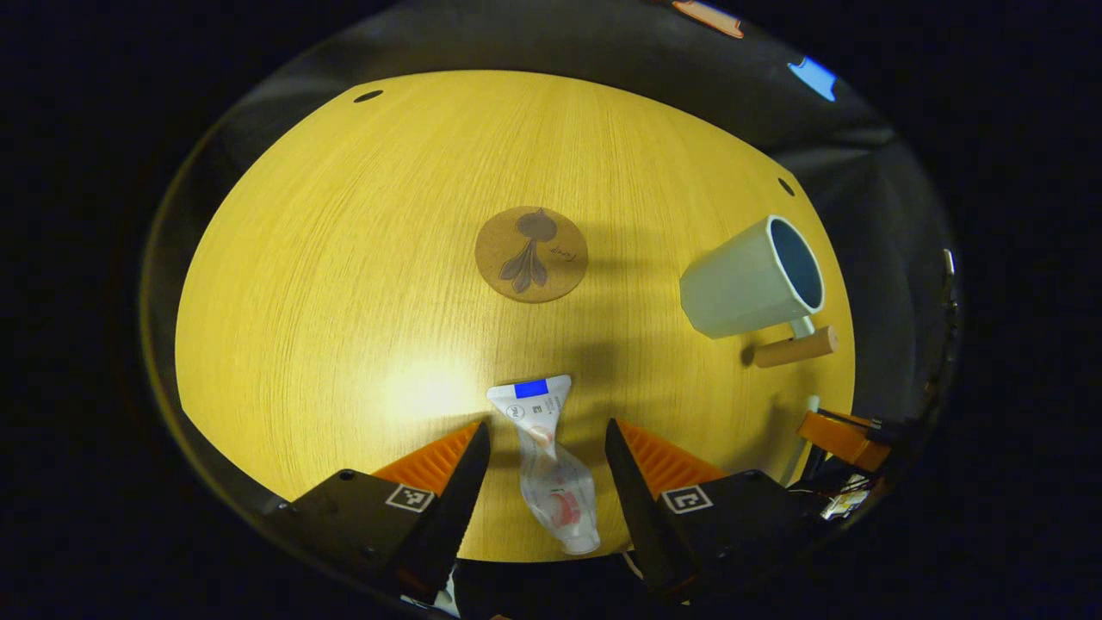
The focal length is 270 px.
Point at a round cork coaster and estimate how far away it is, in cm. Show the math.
Pixel: (529, 244)
Endpoints: (474, 254), (587, 254)
Apparent size = 587 − 474 = 113 px
Real size ≈ 7.4 cm
Distance from the camera = focal length × real size / apparent size = 270 × 7.4 / 113 = 17.7 cm
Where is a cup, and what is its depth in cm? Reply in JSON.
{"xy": [752, 285], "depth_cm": 12.1}
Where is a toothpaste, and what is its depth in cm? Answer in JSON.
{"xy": [556, 479], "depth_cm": 11.7}
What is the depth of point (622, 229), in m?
0.20
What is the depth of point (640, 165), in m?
0.22
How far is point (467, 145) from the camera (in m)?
0.19
